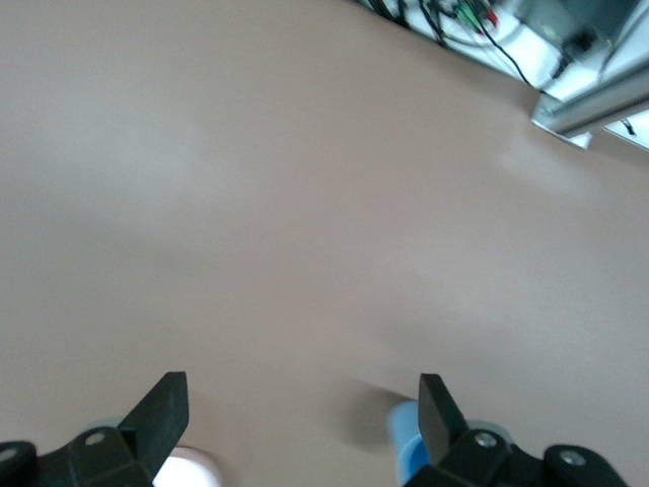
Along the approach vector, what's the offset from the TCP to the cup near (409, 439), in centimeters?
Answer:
22.4 cm.
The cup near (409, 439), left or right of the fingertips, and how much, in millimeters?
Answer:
94 mm to the right.
